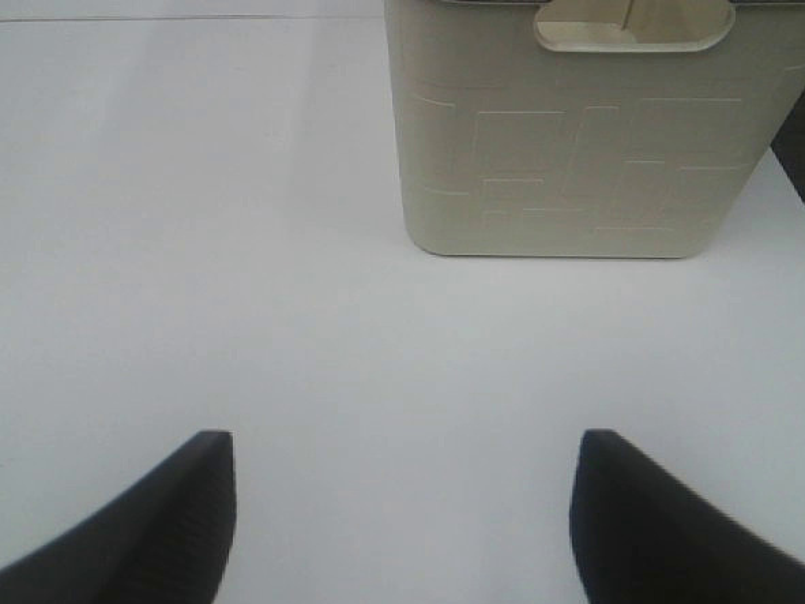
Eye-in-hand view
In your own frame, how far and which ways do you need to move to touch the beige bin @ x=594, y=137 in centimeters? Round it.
Right: 11 cm, up: 2 cm and forward: 28 cm
